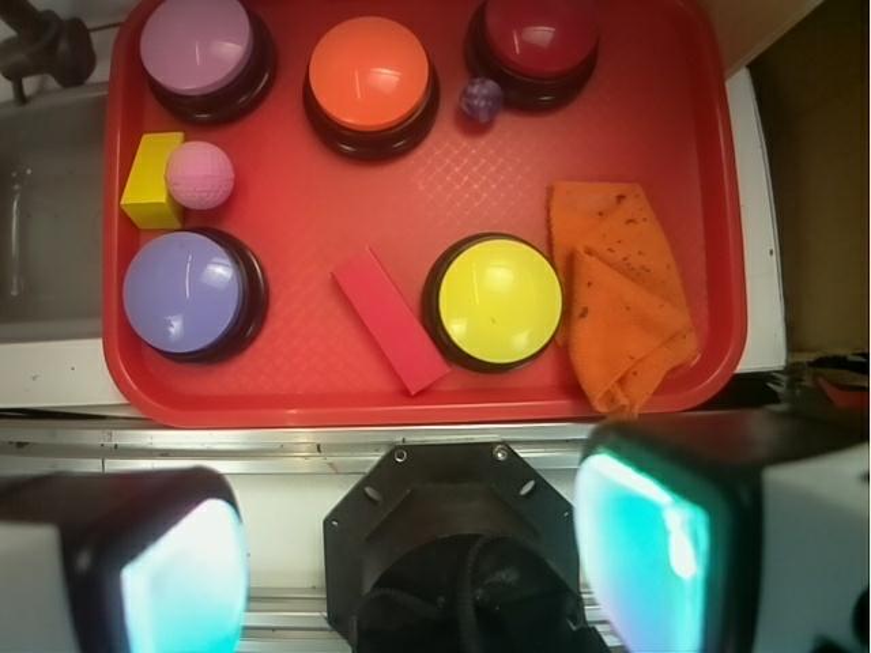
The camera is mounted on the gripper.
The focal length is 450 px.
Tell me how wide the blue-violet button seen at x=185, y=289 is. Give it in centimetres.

7.1 cm

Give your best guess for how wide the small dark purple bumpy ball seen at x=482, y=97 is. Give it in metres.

0.026 m

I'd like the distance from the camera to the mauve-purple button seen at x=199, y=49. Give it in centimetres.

25.9 cm

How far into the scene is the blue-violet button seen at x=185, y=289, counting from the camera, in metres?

0.254 m

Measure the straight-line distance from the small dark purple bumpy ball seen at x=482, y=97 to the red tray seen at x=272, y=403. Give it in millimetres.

232 mm

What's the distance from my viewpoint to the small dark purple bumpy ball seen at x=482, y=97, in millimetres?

273 mm

